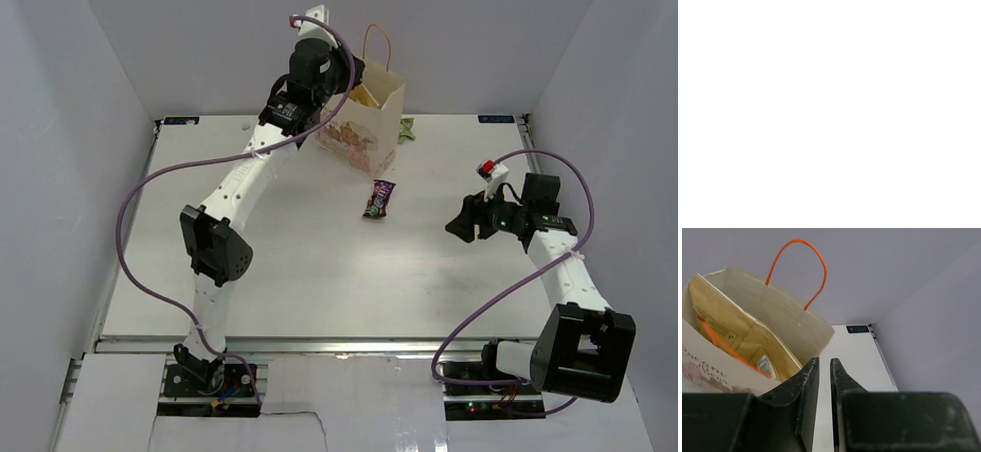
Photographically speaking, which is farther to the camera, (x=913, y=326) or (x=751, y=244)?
(x=913, y=326)

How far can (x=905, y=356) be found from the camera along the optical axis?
0.72 m

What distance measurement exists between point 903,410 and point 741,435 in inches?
1.15

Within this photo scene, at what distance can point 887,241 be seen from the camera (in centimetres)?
43.2

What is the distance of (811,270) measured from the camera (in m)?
0.45

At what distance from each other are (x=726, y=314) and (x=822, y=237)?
23.5 cm

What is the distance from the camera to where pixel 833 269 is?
0.46 metres

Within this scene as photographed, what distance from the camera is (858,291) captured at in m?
0.58

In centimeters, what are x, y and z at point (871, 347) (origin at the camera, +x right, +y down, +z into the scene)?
(15.6, 2.9, 76.0)

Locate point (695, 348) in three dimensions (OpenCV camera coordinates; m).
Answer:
(-0.180, 0.012, 0.258)

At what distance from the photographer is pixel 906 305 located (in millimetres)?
711

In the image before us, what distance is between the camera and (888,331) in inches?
30.80

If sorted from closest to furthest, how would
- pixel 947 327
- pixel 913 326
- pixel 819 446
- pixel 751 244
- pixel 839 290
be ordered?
1. pixel 751 244
2. pixel 819 446
3. pixel 839 290
4. pixel 947 327
5. pixel 913 326

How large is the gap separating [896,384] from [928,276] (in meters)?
0.40

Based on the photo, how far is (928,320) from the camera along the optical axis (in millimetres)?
649

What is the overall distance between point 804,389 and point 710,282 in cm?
25.2

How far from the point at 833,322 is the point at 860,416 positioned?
68.1 centimetres

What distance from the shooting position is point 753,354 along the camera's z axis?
0.941 ft

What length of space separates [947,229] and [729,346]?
1.712ft

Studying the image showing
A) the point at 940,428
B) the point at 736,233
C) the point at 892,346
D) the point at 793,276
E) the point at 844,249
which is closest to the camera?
the point at 940,428

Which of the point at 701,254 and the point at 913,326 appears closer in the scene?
the point at 701,254

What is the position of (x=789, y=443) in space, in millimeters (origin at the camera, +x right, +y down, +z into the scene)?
(-14, 35, 67)

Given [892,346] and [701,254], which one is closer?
[701,254]
